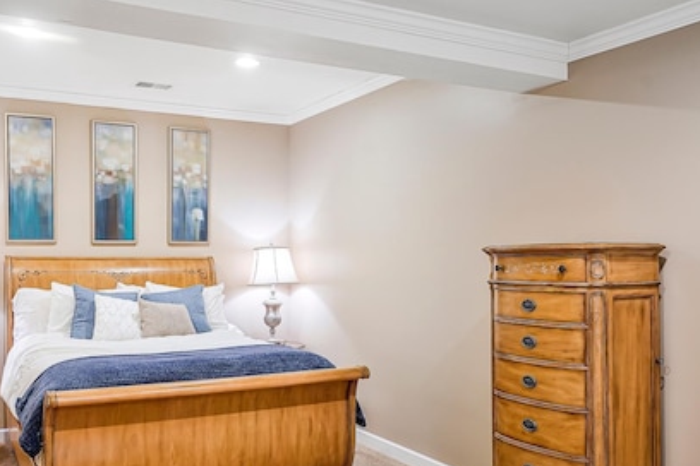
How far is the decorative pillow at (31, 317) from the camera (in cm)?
489.8
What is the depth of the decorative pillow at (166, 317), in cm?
475.0
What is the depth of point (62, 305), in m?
4.848
